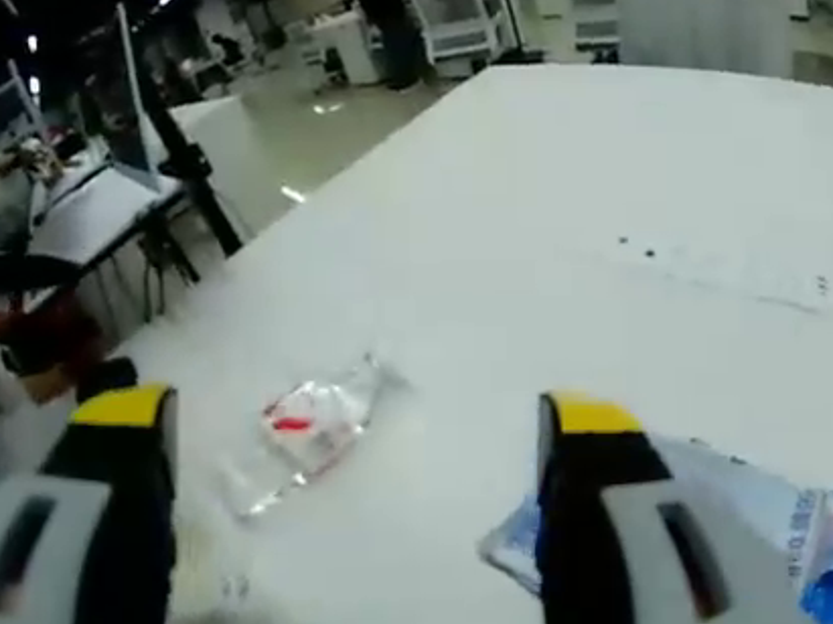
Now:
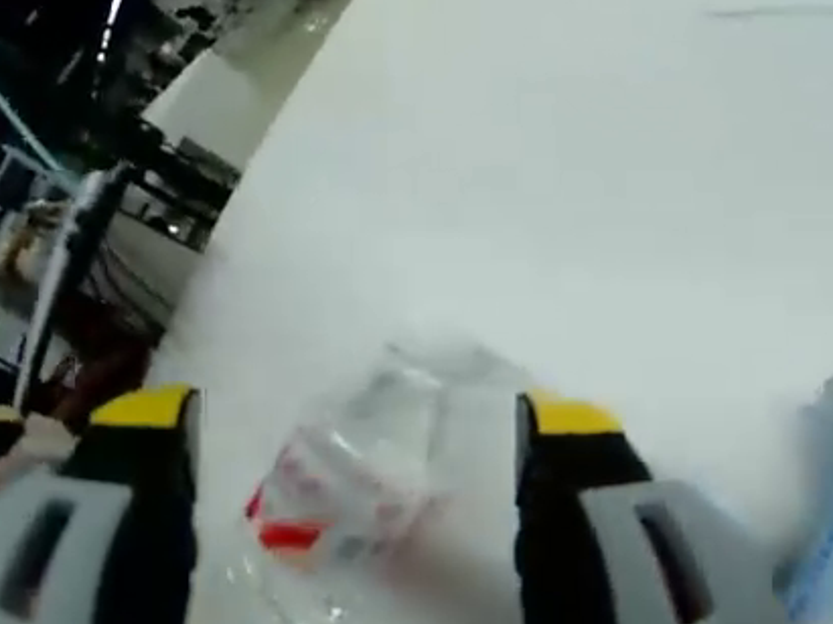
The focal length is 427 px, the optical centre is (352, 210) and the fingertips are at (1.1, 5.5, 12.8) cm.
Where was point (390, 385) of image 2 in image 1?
[354, 377]
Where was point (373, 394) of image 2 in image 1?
[345, 377]
